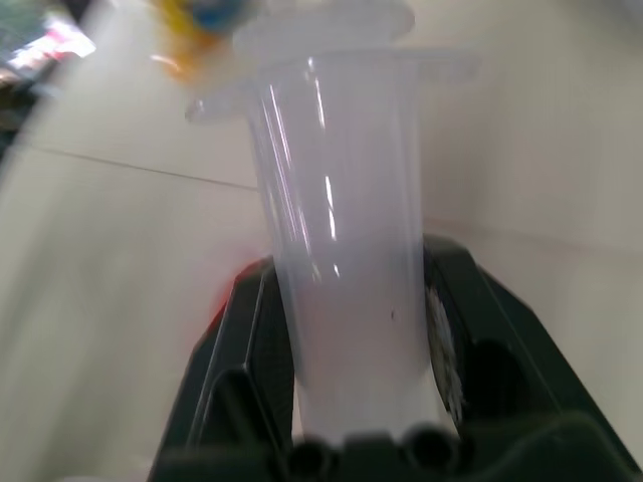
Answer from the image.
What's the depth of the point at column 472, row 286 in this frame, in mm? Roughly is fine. About 65 mm.
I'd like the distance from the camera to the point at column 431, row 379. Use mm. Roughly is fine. About 80 mm.
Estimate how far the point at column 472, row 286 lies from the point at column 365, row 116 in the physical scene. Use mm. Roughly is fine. About 37 mm.
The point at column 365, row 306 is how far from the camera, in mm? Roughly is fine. About 77 mm.
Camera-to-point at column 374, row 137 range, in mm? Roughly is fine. About 76 mm.
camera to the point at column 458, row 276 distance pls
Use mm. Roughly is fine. About 68 mm.
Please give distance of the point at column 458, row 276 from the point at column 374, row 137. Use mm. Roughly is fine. About 30 mm.
